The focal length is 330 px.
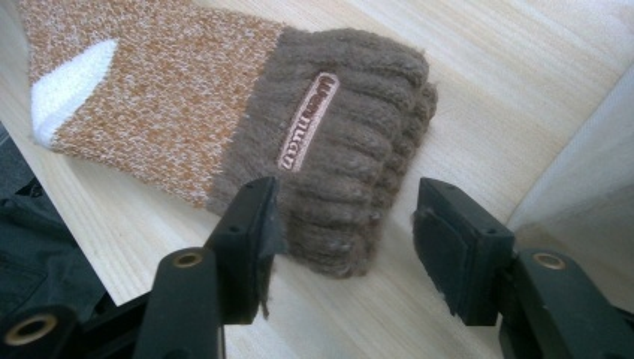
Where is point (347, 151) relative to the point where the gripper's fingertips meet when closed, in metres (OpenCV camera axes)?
(0.003, -0.017, 0.011)

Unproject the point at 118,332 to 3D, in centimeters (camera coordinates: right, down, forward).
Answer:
(-3.8, 2.9, 6.1)

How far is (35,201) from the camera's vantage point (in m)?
0.315

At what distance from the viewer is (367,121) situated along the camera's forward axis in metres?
0.123

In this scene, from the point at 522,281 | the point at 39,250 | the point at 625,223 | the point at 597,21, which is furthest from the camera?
the point at 39,250

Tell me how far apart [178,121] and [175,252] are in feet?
0.317

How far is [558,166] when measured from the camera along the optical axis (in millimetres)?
129

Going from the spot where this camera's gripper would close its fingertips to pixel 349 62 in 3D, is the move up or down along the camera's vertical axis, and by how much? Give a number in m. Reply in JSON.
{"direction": "up", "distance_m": 0.052}

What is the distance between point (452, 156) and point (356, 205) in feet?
0.172

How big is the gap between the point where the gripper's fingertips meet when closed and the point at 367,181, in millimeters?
15

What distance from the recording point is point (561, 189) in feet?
0.411

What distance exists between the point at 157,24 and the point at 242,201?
0.424ft

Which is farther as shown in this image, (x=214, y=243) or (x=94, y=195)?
(x=94, y=195)

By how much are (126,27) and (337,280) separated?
16.3 centimetres

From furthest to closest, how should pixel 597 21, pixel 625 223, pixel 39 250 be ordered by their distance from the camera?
1. pixel 39 250
2. pixel 597 21
3. pixel 625 223

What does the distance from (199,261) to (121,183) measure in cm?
13.8

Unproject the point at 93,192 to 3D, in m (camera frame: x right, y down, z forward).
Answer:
(-0.123, 0.007, 0.179)

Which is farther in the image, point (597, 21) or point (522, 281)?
point (597, 21)

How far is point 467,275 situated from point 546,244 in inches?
2.73

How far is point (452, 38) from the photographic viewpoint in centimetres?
15.5

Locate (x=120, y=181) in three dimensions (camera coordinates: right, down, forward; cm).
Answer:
(-10.7, 0.1, 17.7)

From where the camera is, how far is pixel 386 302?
0.132 metres

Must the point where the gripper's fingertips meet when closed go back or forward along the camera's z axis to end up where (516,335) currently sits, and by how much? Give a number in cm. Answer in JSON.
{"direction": "back", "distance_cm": 4.8}

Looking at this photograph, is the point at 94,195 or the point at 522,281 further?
the point at 94,195

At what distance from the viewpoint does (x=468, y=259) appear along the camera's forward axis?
74 mm

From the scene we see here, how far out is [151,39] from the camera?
0.161 metres

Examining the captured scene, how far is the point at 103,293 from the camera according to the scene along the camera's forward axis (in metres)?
0.252
